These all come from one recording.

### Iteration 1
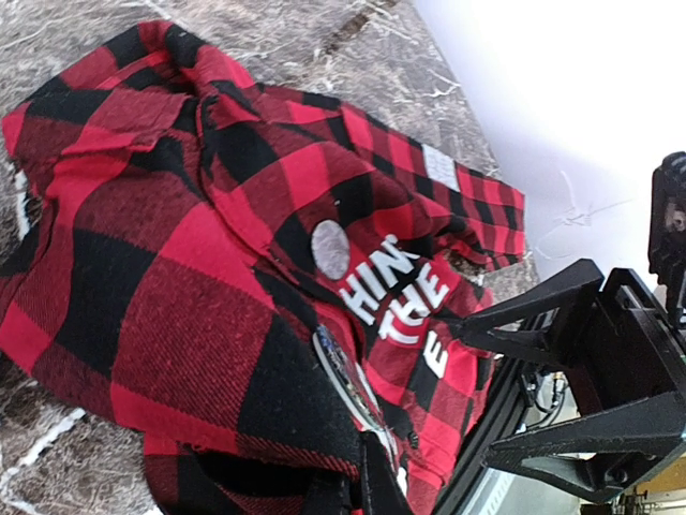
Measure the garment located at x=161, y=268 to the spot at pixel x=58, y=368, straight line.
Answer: The distance of the garment located at x=161, y=268 from the spot at pixel x=58, y=368 is about 65mm.
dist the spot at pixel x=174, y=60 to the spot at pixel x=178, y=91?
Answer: Taking depth into account, the spot at pixel x=174, y=60 and the spot at pixel x=178, y=91 are 23mm apart.
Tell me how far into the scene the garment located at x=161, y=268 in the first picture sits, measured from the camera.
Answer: The picture puts the garment located at x=161, y=268 in the first picture at a depth of 99mm.

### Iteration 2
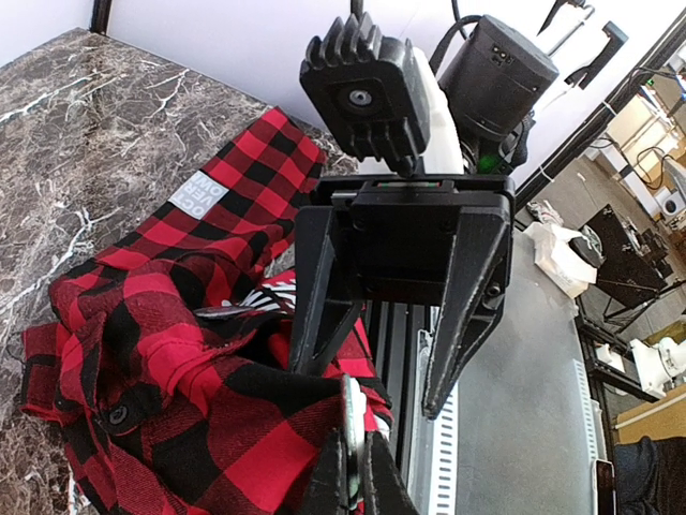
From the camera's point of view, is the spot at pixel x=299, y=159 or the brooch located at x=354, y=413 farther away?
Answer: Of the two, the brooch located at x=354, y=413 and the spot at pixel x=299, y=159, the farther is the spot at pixel x=299, y=159.
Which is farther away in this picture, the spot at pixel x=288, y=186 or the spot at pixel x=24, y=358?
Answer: Measured from the camera, the farther of the spot at pixel x=288, y=186 and the spot at pixel x=24, y=358 is the spot at pixel x=288, y=186.
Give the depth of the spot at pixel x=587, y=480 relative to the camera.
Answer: Along the camera's viewing axis, the spot at pixel x=587, y=480 is 453mm out.
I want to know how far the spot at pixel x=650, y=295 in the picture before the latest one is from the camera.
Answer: Along the camera's viewing axis, the spot at pixel x=650, y=295 in the picture before the latest one is 135mm out.
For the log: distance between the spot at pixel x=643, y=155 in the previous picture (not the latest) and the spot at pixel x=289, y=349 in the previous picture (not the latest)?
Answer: As the crow flies, the spot at pixel x=643, y=155 in the previous picture (not the latest) to the spot at pixel x=289, y=349 in the previous picture (not the latest) is 712mm.

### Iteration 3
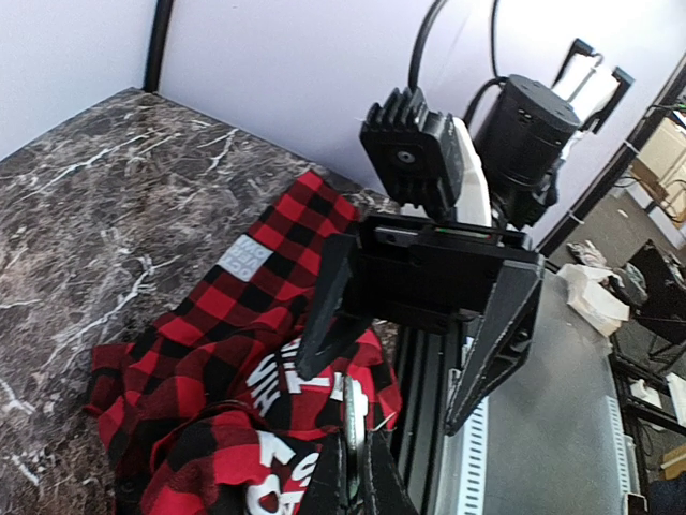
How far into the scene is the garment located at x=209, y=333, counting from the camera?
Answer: The garment located at x=209, y=333 is at a depth of 389mm.
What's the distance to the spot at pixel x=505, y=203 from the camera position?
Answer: The spot at pixel x=505, y=203 lies at roughly 232mm from the camera.
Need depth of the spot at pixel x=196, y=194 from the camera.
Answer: The z-distance from the camera to the spot at pixel x=196, y=194 is 540mm.
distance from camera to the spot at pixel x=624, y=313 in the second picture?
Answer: The spot at pixel x=624, y=313 in the second picture is at a depth of 2910mm.
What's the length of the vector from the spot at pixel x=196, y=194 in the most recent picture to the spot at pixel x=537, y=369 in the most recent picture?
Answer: The spot at pixel x=196, y=194 in the most recent picture and the spot at pixel x=537, y=369 in the most recent picture are 637mm apart.
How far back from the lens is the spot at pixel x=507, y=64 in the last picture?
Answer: The distance between the camera and the spot at pixel x=507, y=64 in the last picture comes out to 548mm.
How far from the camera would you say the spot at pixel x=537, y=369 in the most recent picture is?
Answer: The spot at pixel x=537, y=369 in the most recent picture lies at roughly 554mm from the camera.
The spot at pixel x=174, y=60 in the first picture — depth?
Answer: The spot at pixel x=174, y=60 in the first picture has a depth from the camera of 193mm.
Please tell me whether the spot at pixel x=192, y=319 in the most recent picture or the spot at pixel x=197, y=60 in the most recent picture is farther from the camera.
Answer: Ranking the spot at pixel x=192, y=319 in the most recent picture and the spot at pixel x=197, y=60 in the most recent picture by depth, the farther comes out as the spot at pixel x=197, y=60 in the most recent picture.
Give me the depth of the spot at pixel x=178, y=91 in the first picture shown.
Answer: The spot at pixel x=178, y=91 in the first picture shown has a depth from the camera of 195mm.
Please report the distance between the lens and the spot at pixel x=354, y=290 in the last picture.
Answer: Looking through the camera, the spot at pixel x=354, y=290 in the last picture is about 208mm away.
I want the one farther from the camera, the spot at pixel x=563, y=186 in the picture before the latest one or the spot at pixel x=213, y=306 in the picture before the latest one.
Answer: Of the spot at pixel x=563, y=186 in the picture before the latest one and the spot at pixel x=213, y=306 in the picture before the latest one, the more remote from the camera is the spot at pixel x=563, y=186 in the picture before the latest one.
